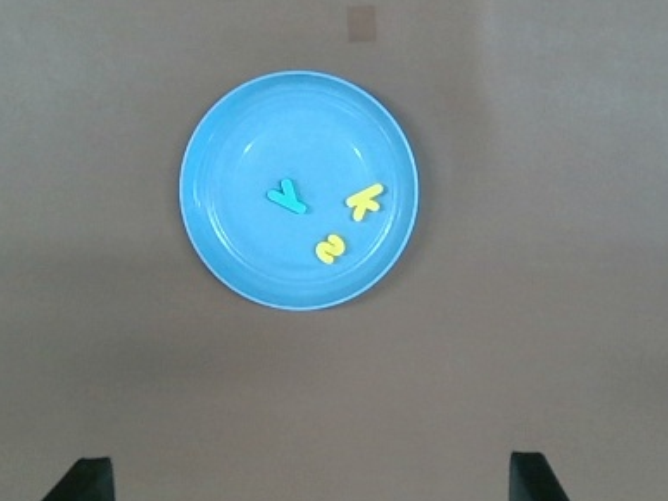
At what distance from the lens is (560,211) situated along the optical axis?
56.7cm

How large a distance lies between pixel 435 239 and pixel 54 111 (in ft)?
1.138

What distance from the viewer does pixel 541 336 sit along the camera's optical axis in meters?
0.584

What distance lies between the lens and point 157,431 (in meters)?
0.617

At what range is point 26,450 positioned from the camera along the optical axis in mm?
627

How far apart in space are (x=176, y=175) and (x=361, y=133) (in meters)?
0.164

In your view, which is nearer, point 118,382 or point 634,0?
point 634,0

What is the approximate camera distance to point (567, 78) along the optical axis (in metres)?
0.549

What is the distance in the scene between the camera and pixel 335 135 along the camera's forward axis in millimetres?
560

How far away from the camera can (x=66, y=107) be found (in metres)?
0.577

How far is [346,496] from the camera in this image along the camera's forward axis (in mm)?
617

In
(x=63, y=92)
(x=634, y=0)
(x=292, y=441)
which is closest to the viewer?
(x=634, y=0)

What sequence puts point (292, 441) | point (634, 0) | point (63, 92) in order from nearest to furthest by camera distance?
point (634, 0) < point (63, 92) < point (292, 441)

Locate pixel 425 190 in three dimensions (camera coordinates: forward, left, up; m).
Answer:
(0.571, -0.079, 0.051)

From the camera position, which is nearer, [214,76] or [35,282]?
[214,76]

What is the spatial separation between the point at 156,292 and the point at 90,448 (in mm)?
158

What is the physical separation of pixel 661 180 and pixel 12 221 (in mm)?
564

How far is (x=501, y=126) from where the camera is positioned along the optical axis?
1.832 feet

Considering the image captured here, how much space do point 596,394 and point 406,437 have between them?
0.566 ft

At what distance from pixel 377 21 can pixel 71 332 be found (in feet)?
1.253

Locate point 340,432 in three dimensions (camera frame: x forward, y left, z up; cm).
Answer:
(60.8, -0.7, -16.2)

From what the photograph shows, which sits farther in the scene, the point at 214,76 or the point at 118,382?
the point at 118,382

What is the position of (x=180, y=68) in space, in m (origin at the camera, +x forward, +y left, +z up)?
(0.566, 0.130, 0.155)
